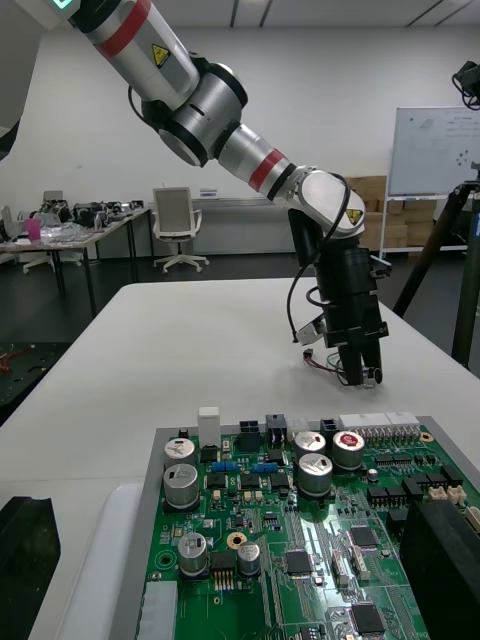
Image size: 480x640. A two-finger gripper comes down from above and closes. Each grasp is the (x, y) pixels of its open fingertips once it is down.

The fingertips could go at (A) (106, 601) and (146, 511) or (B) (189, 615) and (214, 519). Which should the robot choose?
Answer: B

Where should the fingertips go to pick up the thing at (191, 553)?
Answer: [[213, 603], [223, 529]]

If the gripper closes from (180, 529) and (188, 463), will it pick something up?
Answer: No

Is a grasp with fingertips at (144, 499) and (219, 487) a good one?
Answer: Yes

